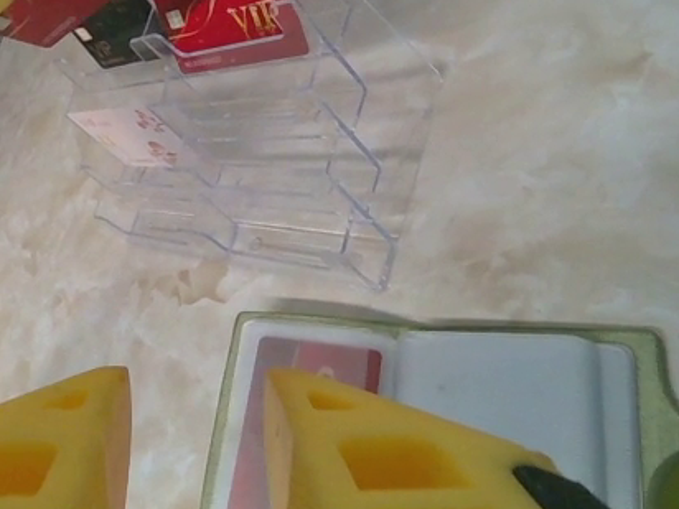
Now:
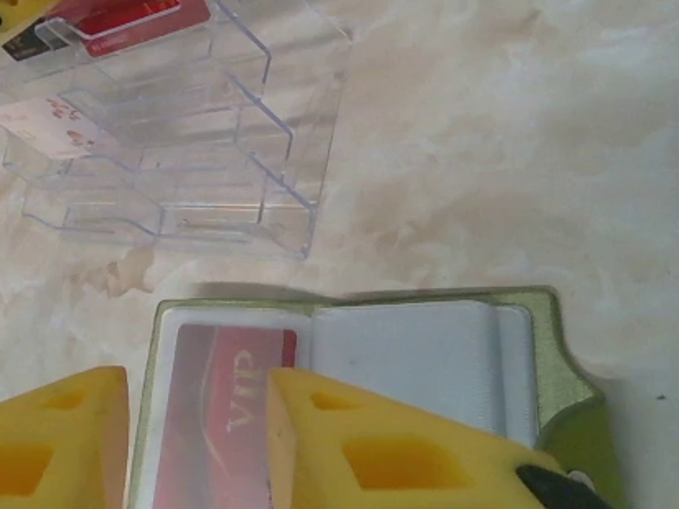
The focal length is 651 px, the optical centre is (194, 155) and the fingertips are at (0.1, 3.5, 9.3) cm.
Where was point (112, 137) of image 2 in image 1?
[193, 151]
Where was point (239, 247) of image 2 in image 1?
[317, 271]
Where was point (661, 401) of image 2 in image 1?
out of view
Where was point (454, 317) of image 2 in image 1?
[548, 350]
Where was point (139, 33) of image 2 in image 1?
[236, 56]
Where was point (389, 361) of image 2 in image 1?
[480, 388]
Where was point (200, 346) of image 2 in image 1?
[281, 359]
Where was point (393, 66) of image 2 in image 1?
[488, 100]
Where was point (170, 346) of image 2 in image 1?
[250, 357]
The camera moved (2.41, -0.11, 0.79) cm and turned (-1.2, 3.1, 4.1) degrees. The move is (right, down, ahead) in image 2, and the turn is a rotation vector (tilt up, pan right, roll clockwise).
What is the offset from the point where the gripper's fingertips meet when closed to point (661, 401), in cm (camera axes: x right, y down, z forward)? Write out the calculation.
In image 1: out of view, so can't triangulate
Depth by eye ≈ 16.3 cm
Right of the camera ≈ 11.9 cm
Down from the camera ≈ 6.3 cm
Offset = (right, down, depth) − fingertips = (11.9, 6.3, 16.3) − (0.1, 3.5, 9.3) = (11.8, 2.8, 7.0) cm
Between the fingers? no
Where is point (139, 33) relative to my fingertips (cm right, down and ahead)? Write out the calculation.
In image 1: (236, 56)
Lens distortion: small
Without the rotation = (236, 56) rotated by (1.2, -3.1, -4.1) degrees = (193, 41)
Shift in x = 193 − 139 = 54 px
Pixels from centre = 193 − 194 = -1 px
Depth = (focal length × move right − pixels from centre × move ahead) / shift = (651 × 2.41 − (-1) × 0.79) / 54 = (1568.91 − (-0.79)) / 54 = 1569.7 / 54 = 29.1 cm
Right of the camera = (x − centre x) × depth / focal length = (139 − 194) × 29.1 / 651 = -2.5 cm
Down from the camera = (y − centre y) × depth / focal length = (33 − 155) × 29.1 / 651 = -5.5 cm
Offset = (right, down, depth) − fingertips = (-2.5, -5.5, 29.1) − (0.1, 3.5, 9.3) = (-2.6, -9.0, 19.8) cm
Between the fingers? no
